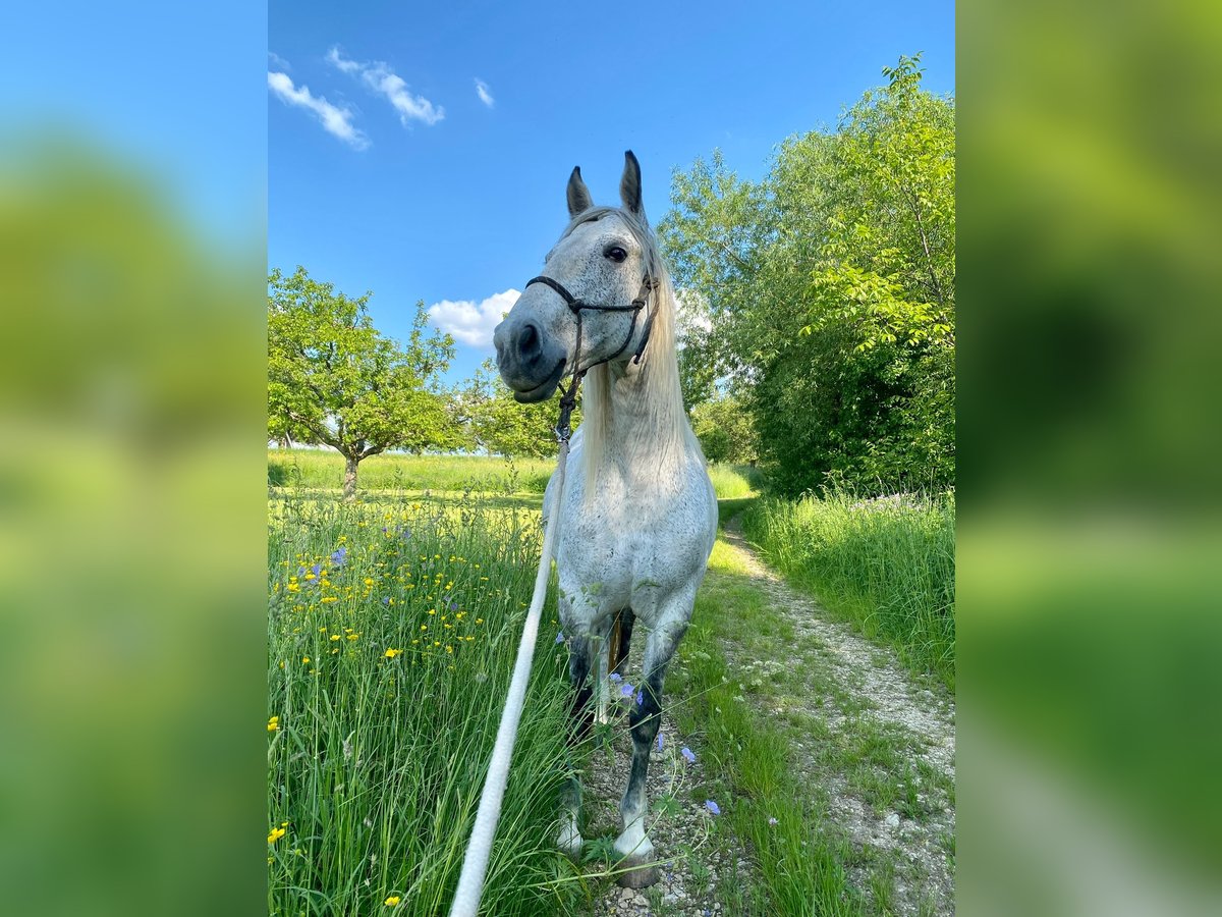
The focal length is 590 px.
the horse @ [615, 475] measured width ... 46 cm
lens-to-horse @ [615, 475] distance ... 169 cm
